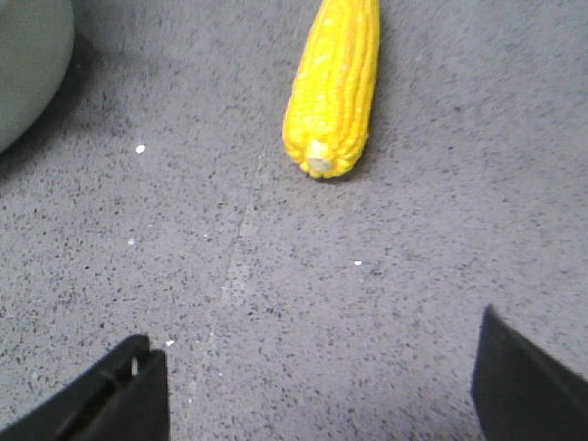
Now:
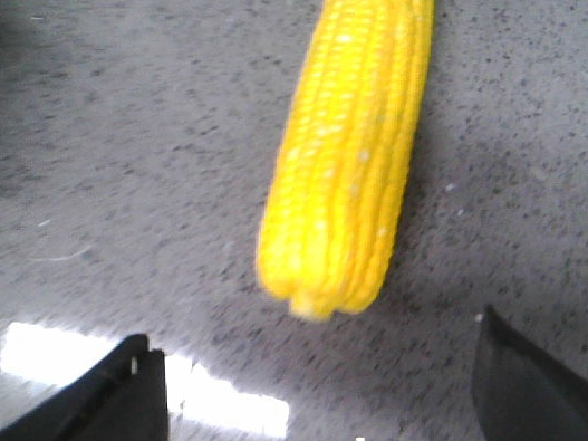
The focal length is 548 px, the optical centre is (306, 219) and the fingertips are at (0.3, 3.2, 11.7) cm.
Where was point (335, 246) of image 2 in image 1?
[331, 107]
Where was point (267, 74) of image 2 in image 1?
[282, 69]
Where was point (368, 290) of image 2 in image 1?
[353, 139]
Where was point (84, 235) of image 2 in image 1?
[167, 154]
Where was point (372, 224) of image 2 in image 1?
[352, 103]
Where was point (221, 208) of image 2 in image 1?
[257, 136]
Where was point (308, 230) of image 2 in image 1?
[314, 101]
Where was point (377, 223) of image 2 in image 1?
[355, 104]
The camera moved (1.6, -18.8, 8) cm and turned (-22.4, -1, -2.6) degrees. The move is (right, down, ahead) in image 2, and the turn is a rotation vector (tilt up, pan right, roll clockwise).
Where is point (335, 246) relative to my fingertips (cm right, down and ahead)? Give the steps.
Match in image 1: (331, 107)
Lens distortion: small
With the camera's turn undone = (331, 107) rotated by (22.4, 1, 2.6) degrees = (358, -148)
Disparity in y = -148 - 246 = -394 px
Pixels from centre = -148 - 219 = -367 px
Depth = (focal length * move down - pixels from centre * move ahead) / disparity = (548 * (-18.8) - (-367) * 8) / (-394) = (-10302.4 - (-2936)) / (-394) = -7366.4 / (-394) = 18.7 cm
Right of the camera = (x - centre x) * depth / focal length = (335 - 306) * 18.7 / 548 = 1.0 cm
Down from the camera = (y - centre y) * depth / focal length = (246 - 219) * 18.7 / 548 = 0.9 cm
Offset = (right, down, depth) - fingertips = (1.0, 0.9, 18.7) - (0.3, 3.2, 11.7) = (0.7, -2.3, 7.0) cm
Between the fingers? no
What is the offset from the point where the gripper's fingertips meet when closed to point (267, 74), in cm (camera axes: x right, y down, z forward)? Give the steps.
Match in image 1: (282, 69)
Lens distortion: small
With the camera's turn undone = (282, 69) rotated by (22.4, 1, 2.6) degrees = (301, -205)
Disparity in y = -205 - 74 = -279 px
Pixels from centre = -205 - 219 = -424 px
Depth = (focal length * move down - pixels from centre * move ahead) / disparity = (548 * (-18.8) - (-424) * 8) / (-279) = (-10302.4 - (-3392)) / (-279) = -6910.4 / (-279) = 24.8 cm
Right of the camera = (x - centre x) * depth / focal length = (267 - 306) * 24.8 / 548 = -1.8 cm
Down from the camera = (y - centre y) * depth / focal length = (74 - 219) * 24.8 / 548 = -6.6 cm
Offset = (right, down, depth) - fingertips = (-1.8, -6.6, 24.8) - (0.3, 3.2, 11.7) = (-2.1, -9.8, 13.1) cm
Between the fingers? no
